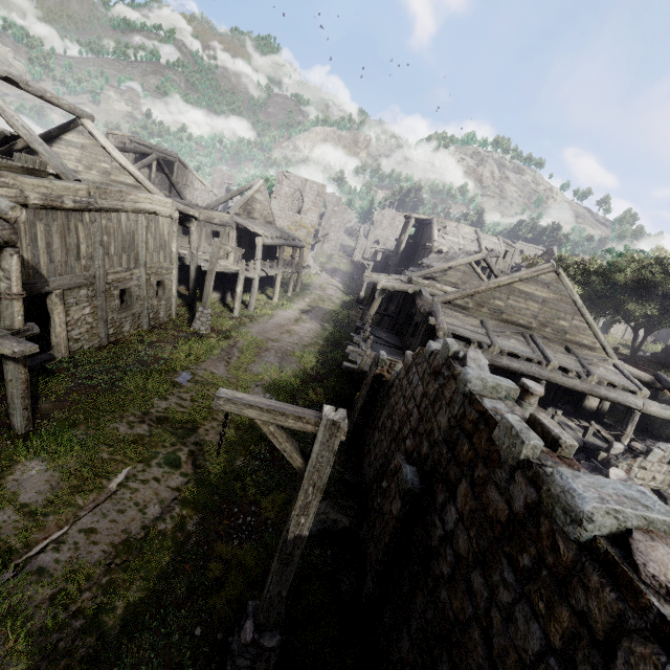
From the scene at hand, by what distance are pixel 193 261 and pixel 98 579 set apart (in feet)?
52.4

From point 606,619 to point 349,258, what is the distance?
67.3 m

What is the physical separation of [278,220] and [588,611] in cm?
4357

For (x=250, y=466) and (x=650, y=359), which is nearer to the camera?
(x=250, y=466)

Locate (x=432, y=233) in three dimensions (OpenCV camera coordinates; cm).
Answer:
(947, -977, 3241)

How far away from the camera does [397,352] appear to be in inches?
674

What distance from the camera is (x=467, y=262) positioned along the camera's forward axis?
23406 millimetres

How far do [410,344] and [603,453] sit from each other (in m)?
8.22

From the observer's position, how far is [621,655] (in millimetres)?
2088

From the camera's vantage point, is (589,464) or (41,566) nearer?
(41,566)

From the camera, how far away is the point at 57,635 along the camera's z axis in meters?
4.93

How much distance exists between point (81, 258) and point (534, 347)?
688 inches

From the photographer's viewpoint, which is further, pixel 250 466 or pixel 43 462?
pixel 250 466

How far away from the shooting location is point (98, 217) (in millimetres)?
11750

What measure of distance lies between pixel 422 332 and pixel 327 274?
112ft

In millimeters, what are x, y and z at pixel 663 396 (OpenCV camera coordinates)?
(18721, 3493, 19109)

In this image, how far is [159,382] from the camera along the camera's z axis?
11.5m

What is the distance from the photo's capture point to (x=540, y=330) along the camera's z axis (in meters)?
15.3

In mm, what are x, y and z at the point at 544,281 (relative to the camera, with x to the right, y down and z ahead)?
(9168, -2355, 14633)

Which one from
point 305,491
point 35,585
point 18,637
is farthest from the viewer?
point 35,585

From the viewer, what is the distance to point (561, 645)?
2.51 meters

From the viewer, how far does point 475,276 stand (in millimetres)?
28266

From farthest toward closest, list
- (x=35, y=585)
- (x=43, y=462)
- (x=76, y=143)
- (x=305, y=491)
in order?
(x=76, y=143), (x=43, y=462), (x=35, y=585), (x=305, y=491)
